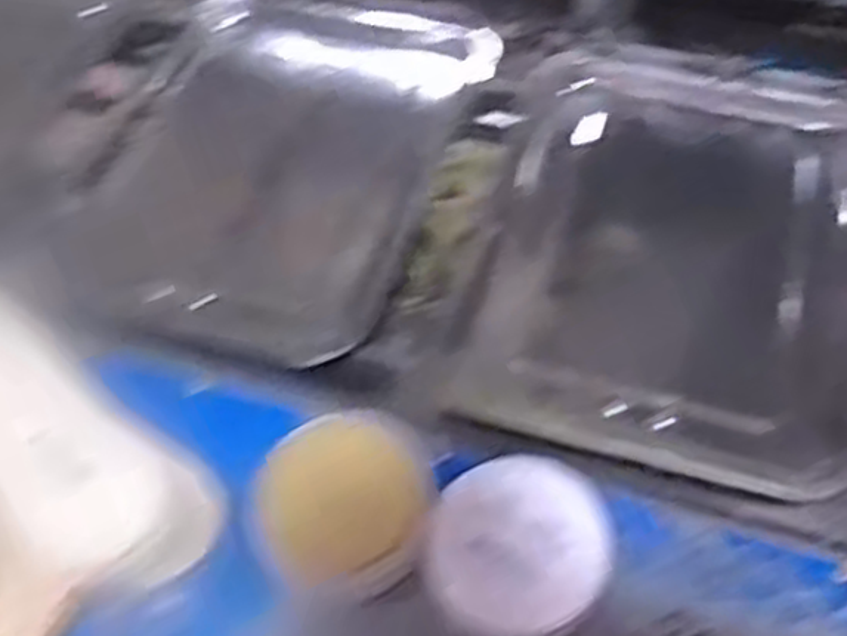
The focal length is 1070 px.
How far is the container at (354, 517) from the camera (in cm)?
62.3
